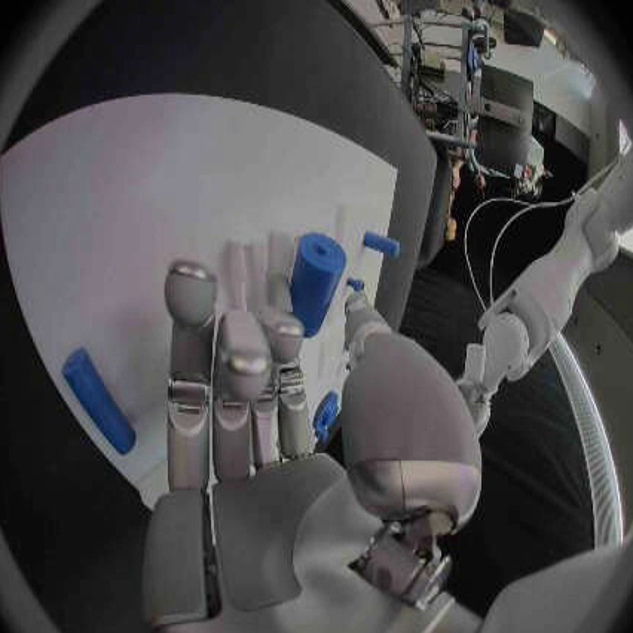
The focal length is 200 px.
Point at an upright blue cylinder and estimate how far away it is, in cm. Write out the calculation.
Location: (317, 277)
Edges: (292, 281), (336, 289)
Size in pixels = sqrt((336 - 292)^2 + (289 - 281)^2) = 45 px
Physical size: about 2.9 cm
Distance from the camera = focal length * physical size / size in pixels = 200 * 2.9 / 45 = 12.9 cm
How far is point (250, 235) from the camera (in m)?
0.11
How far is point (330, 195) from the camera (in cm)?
15.4
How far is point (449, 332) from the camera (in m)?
1.60
